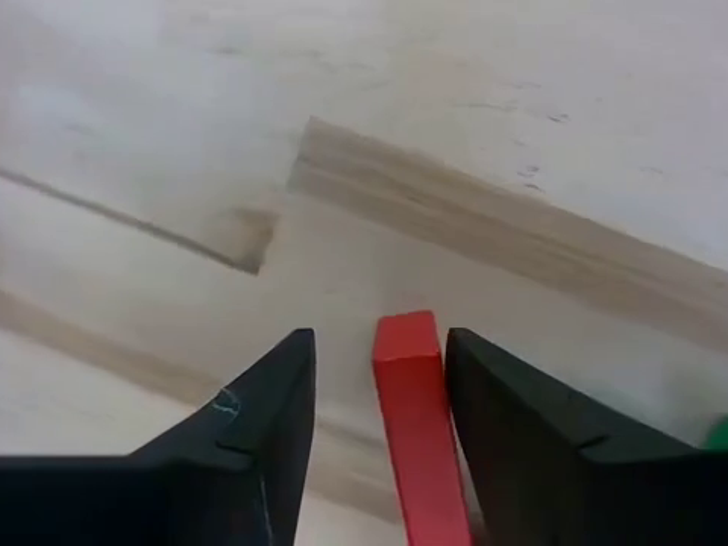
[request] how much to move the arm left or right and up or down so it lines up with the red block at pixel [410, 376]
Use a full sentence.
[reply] To center the red block at pixel [410, 376] on the tool axis, the gripper moves 0.3 cm to the right and 0.3 cm down.
